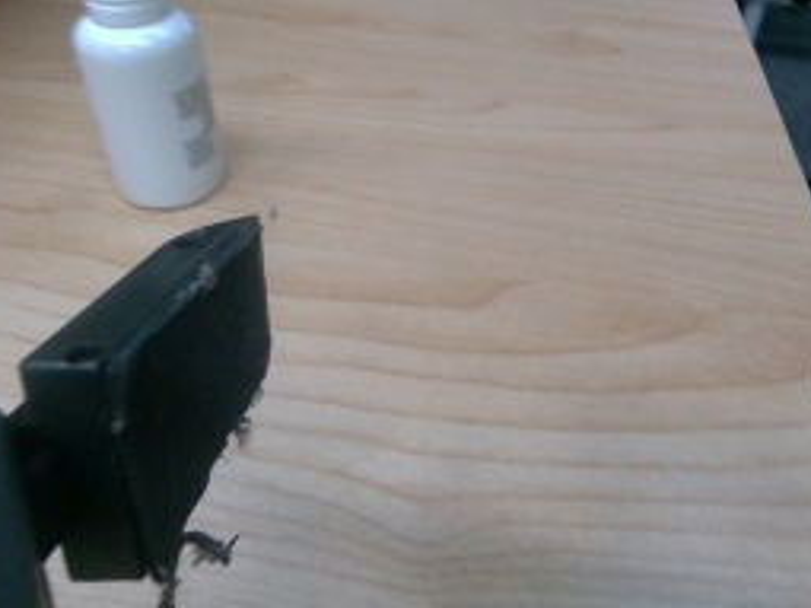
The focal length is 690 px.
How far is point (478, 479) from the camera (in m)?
0.140
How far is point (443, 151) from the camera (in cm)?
23.4
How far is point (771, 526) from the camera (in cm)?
13.6
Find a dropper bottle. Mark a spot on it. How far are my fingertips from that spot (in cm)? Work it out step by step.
Where the fingertips would meet: pixel (533, 265), depth ≈ 11.2 cm
Dropper bottle: pixel (147, 58), depth ≈ 17.5 cm
Forward = object depth − fingertip depth = 17.5 − 11.2 = 6.3 cm
Right of the fingertips ≈ -9.3 cm
Down from the fingertips ≈ -4.9 cm
Distance = √(forward² + right² + down²) = √(6.3² + (-9.3)² + (-4.9)²) = 12.3 cm
